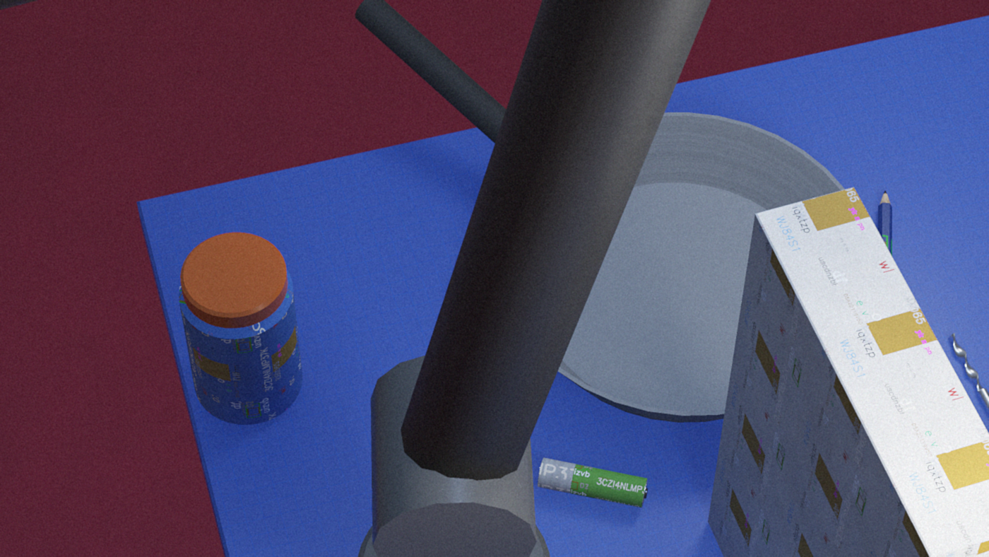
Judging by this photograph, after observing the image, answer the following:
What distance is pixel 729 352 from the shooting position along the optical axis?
149.3cm

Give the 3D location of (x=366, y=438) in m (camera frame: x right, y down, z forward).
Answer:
(-0.080, 0.099, 1.458)

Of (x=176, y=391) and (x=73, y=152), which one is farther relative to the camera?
(x=73, y=152)

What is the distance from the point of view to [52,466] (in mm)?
2287

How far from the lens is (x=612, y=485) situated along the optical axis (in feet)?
4.65

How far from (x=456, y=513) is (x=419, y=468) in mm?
31

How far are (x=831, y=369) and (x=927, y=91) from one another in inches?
21.59

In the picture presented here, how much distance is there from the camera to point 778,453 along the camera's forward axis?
1246 mm

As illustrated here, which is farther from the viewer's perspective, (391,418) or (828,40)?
(828,40)

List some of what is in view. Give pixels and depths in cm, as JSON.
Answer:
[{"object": "battery", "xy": [593, 482], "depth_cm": 142.0}]

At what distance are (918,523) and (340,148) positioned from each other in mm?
1520

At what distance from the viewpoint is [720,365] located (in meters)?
1.49

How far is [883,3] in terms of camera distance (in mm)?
2655

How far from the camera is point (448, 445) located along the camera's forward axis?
3.951 ft

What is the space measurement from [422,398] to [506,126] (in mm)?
210

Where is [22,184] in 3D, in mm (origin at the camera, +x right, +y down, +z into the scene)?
(-502, -100, 2495)

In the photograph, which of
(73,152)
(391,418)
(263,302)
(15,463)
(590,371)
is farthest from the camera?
(73,152)

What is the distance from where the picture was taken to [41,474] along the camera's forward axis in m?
2.28
